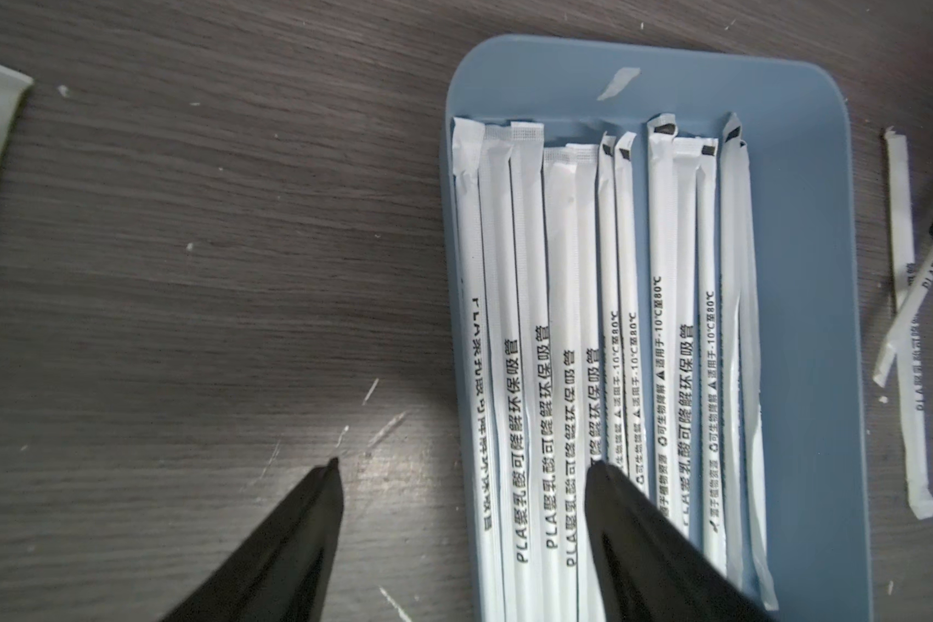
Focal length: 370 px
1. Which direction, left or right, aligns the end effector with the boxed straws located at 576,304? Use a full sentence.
To bring the tool in line with the boxed straws located at 576,304, nudge it right.
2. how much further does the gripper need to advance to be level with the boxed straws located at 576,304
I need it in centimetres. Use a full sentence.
The fingertips would come level with the boxed straws located at 576,304 after a forward move of 7.7 centimetres.
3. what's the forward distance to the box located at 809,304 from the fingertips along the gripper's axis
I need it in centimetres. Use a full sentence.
Counting only the direction the gripper points, the box located at 809,304 is ahead of the jaw tips by 9.5 centimetres.
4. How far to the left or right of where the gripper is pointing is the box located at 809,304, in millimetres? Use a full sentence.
To line the gripper up with the box located at 809,304, it needs to move 176 millimetres right.
